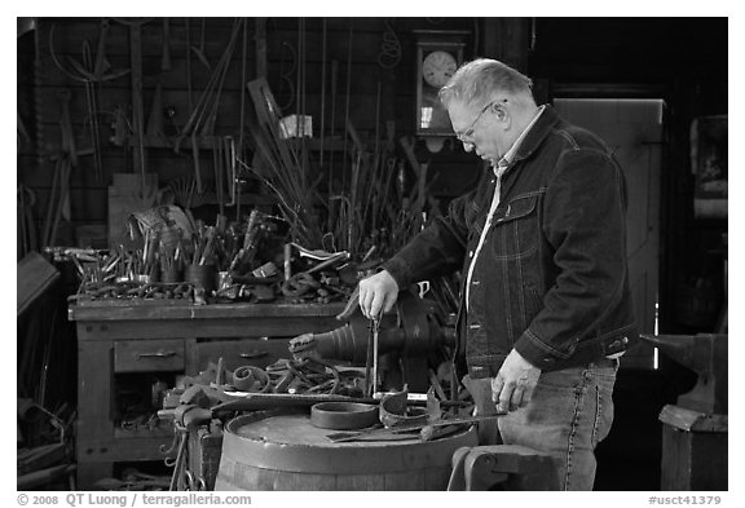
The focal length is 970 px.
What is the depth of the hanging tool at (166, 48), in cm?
577.3
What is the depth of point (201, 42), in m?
5.82
